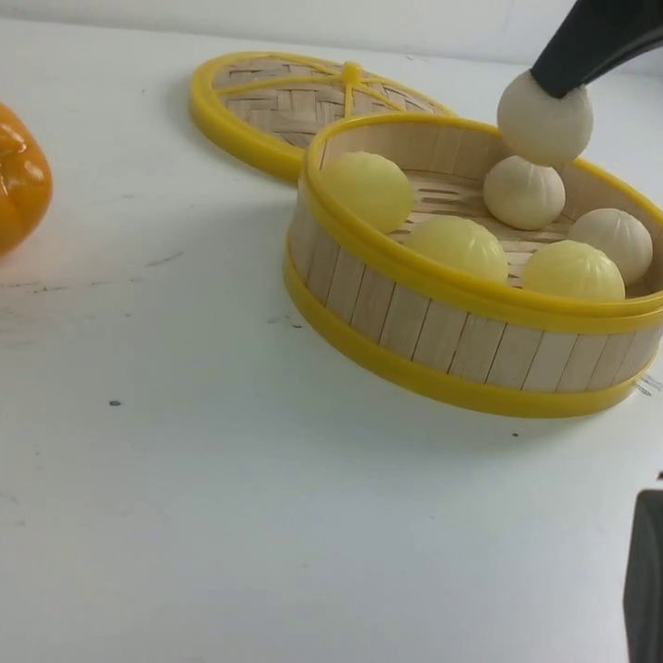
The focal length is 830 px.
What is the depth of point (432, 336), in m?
0.39
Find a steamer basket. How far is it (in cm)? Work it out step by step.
Location: (496, 348)
Opposite edges: (297, 199), (659, 338)
Size in the image = √((659 - 297)² + (338 - 199)²) = 388 px
Actual size ≈ 19.8 cm
Distance = focal length × actual size / size in the image = 830 × 19.8 / 388 = 42.4 cm
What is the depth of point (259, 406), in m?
0.36
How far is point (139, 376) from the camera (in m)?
0.36
